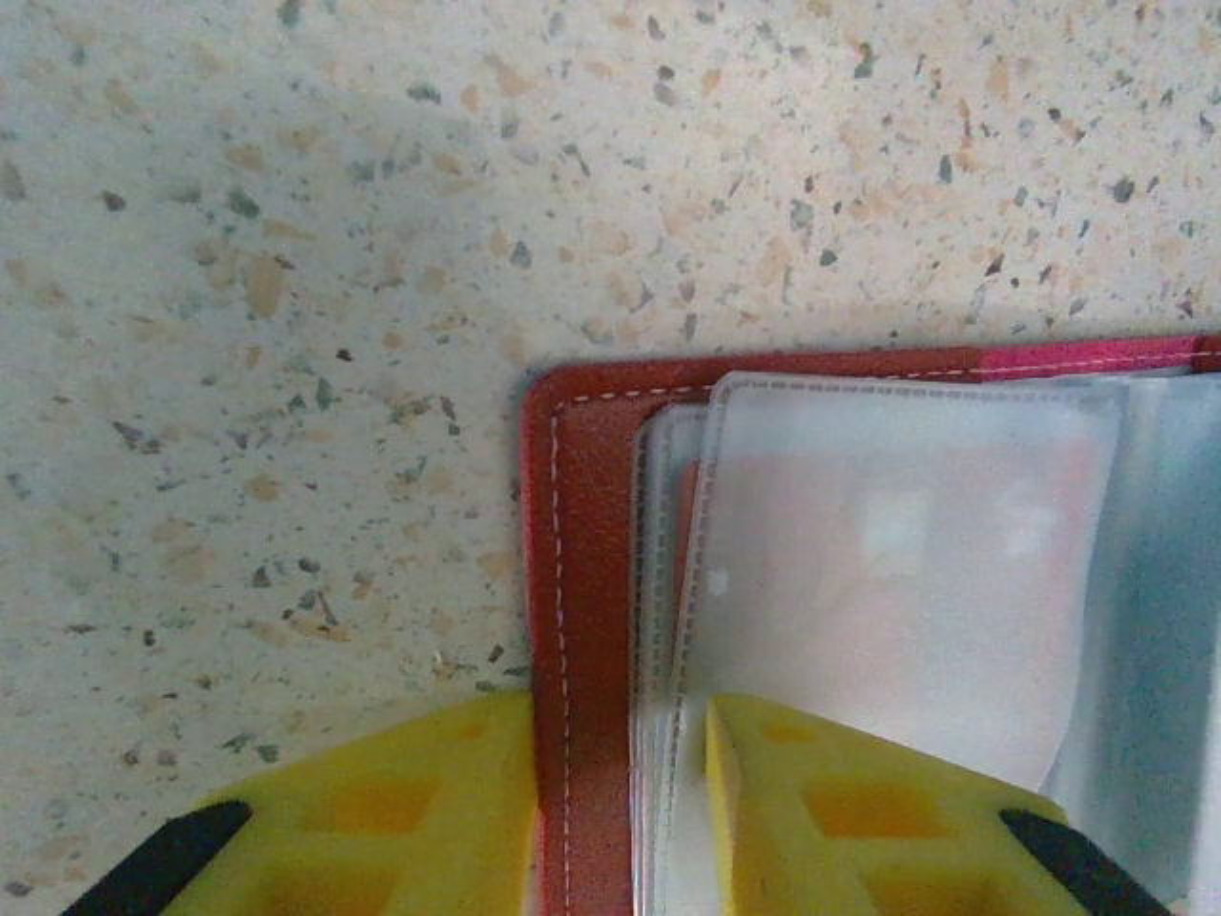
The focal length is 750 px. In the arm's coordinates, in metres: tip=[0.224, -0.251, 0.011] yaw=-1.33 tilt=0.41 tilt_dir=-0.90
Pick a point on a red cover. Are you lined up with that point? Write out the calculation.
Red cover: at (582, 411)
Where the gripper would land: (620, 729)
Gap right in the picture ≈ -0.003 m
Gap up in the picture ≈ 0.041 m
Picture right, in the arm's axes = (cos(yaw), sin(yaw)) = (cos(-1.33), sin(-1.33)) = (0.238, -0.971)
Picture up, in the arm's axes = (-sin(yaw), cos(yaw)) = (0.971, 0.238)
Move = gap right · picture right + gap up · picture up = -0.003 · (0.238, -0.971) + 0.041 · (0.971, 0.238) = (0.039, 0.013) m
Target = tip + move = (0.224, -0.251) + (0.039, 0.013) = (0.263, -0.238) m
Distance to move = √(0.039² + 0.013²) = 0.041 m
Lined up (within 0.02 m)? 0.041 ≥ 0.02, so no
